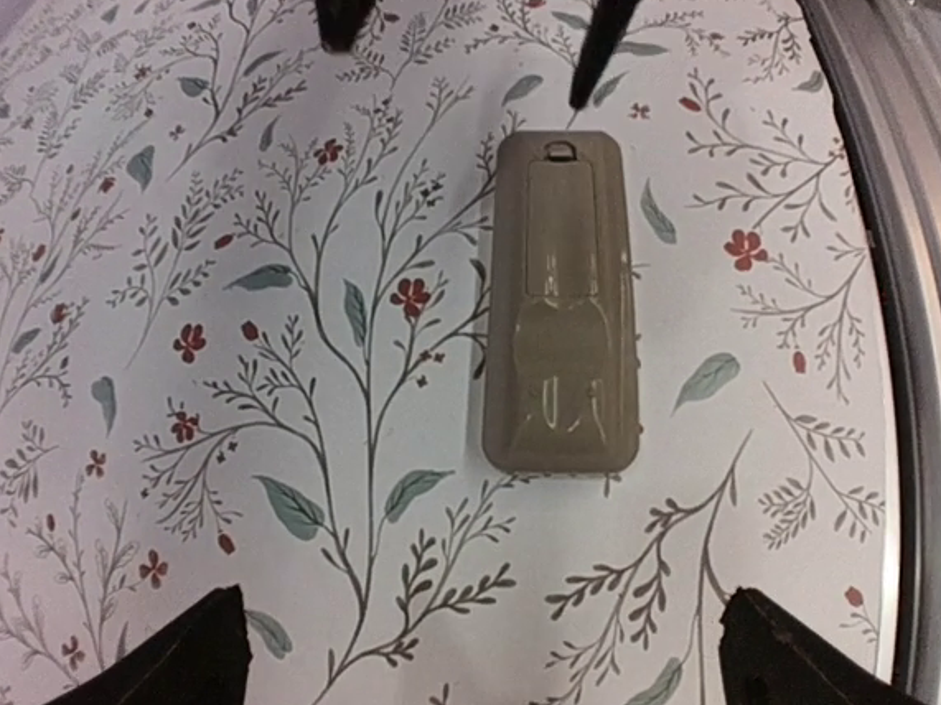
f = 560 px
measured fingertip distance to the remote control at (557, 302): 108 mm
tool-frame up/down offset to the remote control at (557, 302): 23 mm up
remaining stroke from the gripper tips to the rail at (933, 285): 119 mm
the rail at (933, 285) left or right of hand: right
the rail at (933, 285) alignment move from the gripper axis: 193 mm right, 29 mm up
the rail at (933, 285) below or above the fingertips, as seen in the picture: above
